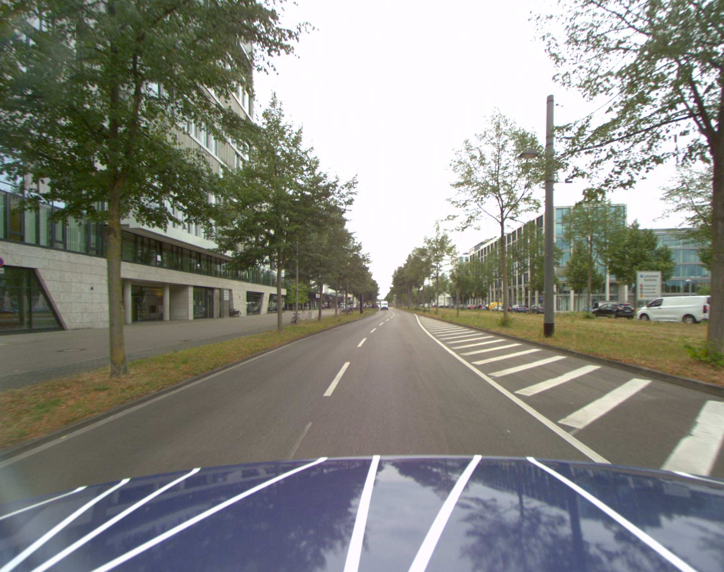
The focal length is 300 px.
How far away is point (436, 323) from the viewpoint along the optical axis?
23.5 meters

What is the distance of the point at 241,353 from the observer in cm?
966

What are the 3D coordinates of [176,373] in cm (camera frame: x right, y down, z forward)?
(-432, 205, 712)

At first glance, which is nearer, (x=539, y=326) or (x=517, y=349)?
(x=517, y=349)

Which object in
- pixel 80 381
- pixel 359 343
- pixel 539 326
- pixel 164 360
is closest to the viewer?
pixel 80 381

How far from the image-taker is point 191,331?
19533 mm

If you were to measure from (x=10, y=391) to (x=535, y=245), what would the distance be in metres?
38.2

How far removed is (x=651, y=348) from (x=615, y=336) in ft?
12.0

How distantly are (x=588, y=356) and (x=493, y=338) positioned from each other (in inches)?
221

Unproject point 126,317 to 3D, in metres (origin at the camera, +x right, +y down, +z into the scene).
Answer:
(-17.70, 2.48, 23.49)

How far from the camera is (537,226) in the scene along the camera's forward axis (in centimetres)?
3380

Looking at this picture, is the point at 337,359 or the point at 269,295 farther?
the point at 269,295

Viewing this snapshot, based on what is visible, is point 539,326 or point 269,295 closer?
point 539,326

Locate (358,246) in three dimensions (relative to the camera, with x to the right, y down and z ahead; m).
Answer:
(-0.31, -4.55, 35.55)

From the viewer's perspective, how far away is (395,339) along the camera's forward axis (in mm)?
13622

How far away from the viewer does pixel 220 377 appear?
735 cm

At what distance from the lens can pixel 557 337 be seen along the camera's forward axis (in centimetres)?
1170

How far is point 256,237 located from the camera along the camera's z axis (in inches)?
555

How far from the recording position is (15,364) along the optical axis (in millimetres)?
9511

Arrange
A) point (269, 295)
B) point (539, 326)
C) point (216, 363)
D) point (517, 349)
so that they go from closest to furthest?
point (216, 363), point (517, 349), point (539, 326), point (269, 295)

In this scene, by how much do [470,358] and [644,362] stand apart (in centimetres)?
387

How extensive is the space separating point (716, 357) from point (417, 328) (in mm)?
13883

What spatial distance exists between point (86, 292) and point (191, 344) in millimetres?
11316
